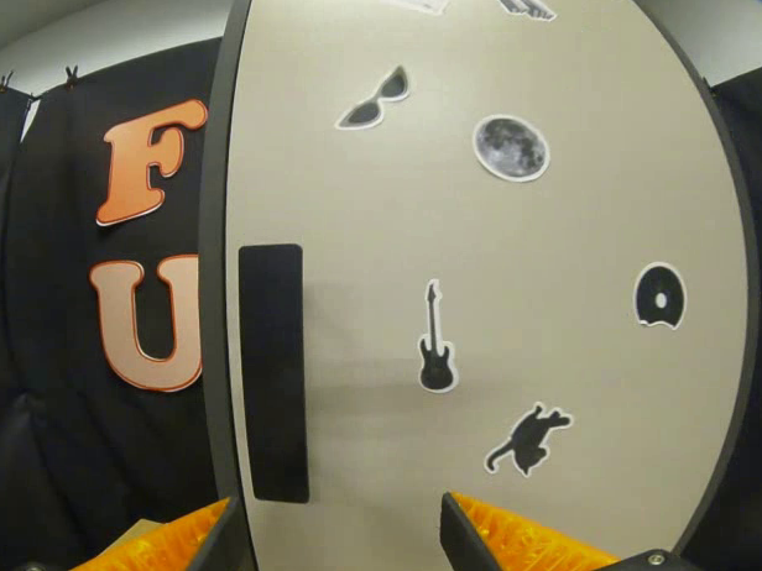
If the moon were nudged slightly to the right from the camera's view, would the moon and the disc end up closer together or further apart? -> closer together
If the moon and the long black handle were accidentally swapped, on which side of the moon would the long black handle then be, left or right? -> right
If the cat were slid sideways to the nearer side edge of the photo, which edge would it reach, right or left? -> right
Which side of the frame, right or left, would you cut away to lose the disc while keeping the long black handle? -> right
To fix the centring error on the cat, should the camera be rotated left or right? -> right
